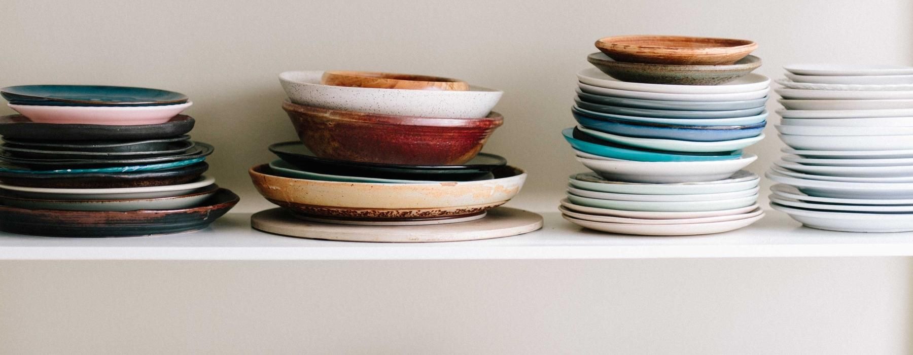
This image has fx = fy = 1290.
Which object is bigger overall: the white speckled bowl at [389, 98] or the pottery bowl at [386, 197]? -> the pottery bowl
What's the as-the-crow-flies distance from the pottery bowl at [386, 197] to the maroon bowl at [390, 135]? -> roughly 0.2 feet
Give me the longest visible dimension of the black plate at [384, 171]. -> roughly 0.9 feet
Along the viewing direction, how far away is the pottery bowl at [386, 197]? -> roughly 4.6 feet
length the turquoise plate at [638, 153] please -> roughly 0.6 feet
